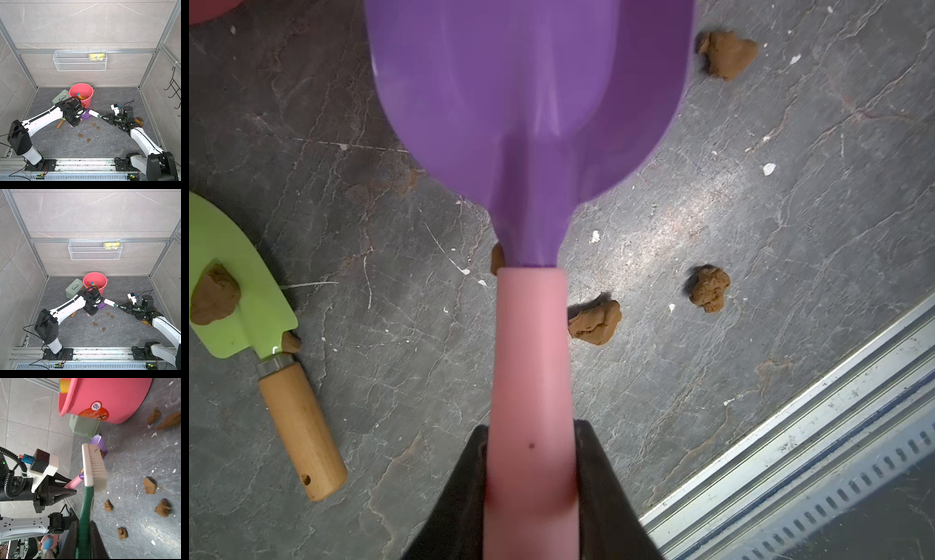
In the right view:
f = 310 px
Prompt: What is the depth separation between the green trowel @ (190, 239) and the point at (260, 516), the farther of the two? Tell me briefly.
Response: About 6.8 cm.

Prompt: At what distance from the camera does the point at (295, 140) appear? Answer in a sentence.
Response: The camera is 15.6 cm from the point at (295, 140).

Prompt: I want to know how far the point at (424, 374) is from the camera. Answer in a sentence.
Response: It's about 20.9 cm away.

